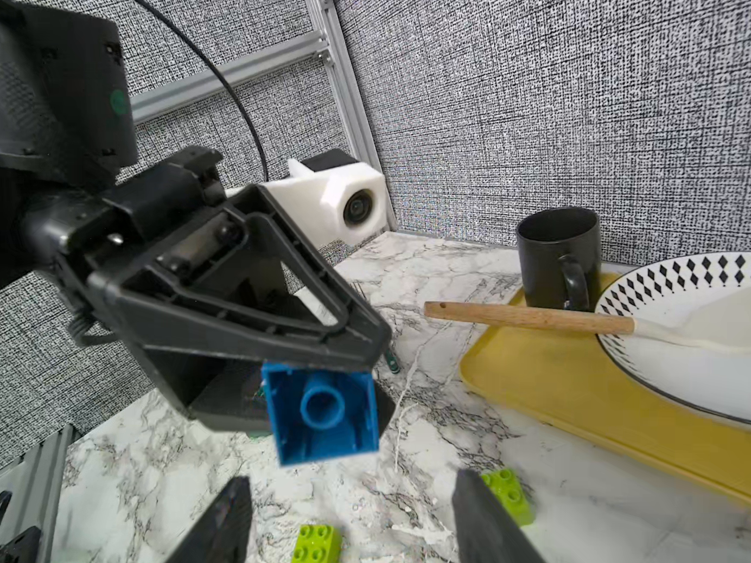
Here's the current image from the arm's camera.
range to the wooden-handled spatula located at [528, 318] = 32.4 cm
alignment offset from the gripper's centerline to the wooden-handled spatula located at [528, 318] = 15.8 cm right, then 7.7 cm down
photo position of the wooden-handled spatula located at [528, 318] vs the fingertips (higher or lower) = higher
